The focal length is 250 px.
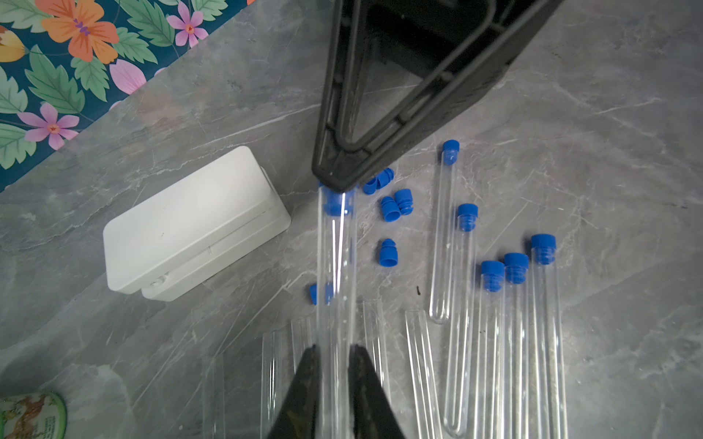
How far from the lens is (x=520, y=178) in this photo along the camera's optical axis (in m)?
0.227

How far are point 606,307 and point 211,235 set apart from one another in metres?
0.303

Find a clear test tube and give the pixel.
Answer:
[336,265]

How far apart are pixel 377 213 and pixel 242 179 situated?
12.3cm

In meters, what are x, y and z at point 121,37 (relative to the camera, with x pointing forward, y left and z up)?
(0.358, 0.320, 0.251)

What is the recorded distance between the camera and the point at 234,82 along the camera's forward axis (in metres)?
0.343

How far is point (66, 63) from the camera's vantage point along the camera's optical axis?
0.334 m

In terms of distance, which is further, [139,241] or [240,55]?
[240,55]

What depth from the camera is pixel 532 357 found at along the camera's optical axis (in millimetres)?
174

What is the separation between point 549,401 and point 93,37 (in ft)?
2.043

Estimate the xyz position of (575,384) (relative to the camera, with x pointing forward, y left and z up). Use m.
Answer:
(0.165, -0.158, -0.103)

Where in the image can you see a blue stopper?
[336, 204]

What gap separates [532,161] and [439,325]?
0.561ft

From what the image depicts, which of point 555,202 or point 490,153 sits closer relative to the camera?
point 555,202

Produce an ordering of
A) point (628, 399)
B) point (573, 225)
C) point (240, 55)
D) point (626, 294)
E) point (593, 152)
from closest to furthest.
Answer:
point (628, 399), point (626, 294), point (573, 225), point (593, 152), point (240, 55)

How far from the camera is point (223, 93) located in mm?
336

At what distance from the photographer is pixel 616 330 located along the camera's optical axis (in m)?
0.173

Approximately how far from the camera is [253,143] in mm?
291

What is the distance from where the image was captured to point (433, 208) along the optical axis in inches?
8.98
